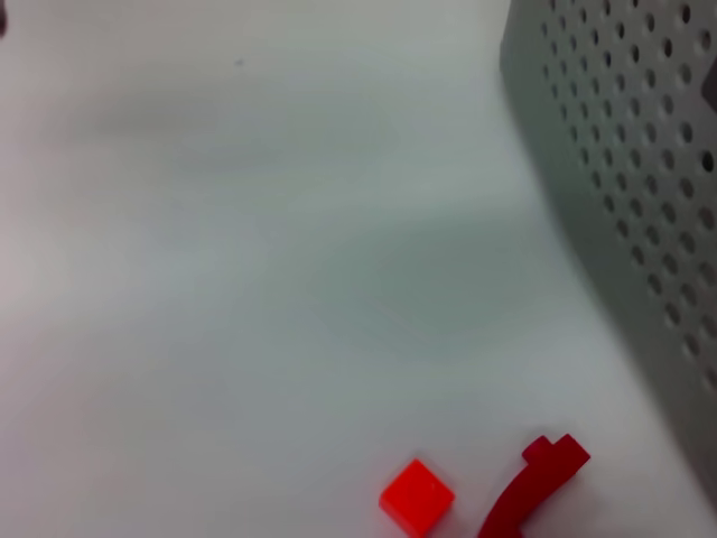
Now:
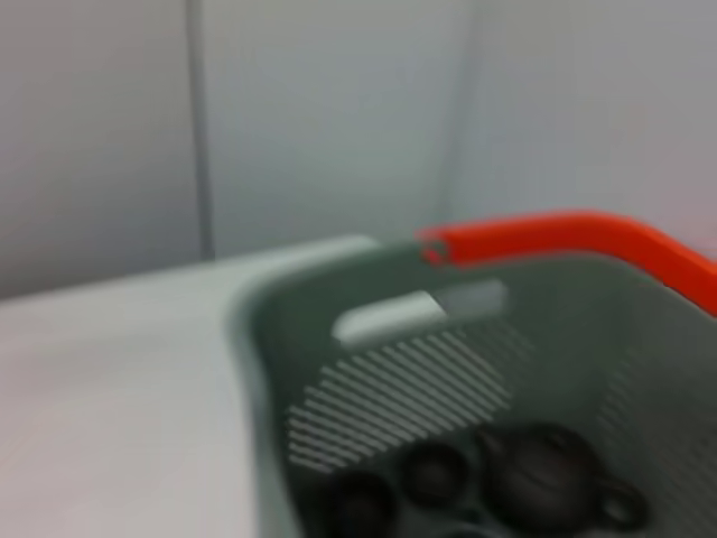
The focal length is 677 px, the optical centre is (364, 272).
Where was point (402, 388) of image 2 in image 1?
out of view
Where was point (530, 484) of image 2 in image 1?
out of view
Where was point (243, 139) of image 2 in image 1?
out of view
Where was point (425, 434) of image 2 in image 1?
out of view
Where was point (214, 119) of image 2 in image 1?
out of view
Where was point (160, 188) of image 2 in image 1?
out of view
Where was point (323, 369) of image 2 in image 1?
out of view
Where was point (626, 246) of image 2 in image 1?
out of view
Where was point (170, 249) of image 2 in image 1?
out of view
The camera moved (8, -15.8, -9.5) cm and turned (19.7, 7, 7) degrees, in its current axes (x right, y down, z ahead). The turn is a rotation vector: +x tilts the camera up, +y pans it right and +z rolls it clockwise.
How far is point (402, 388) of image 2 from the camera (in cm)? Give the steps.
Match in image 1: out of view, so can't triangulate
Estimated depth ~ 42.4 cm
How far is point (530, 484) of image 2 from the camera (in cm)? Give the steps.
Match in image 1: out of view, so can't triangulate
Estimated depth ~ 41.8 cm
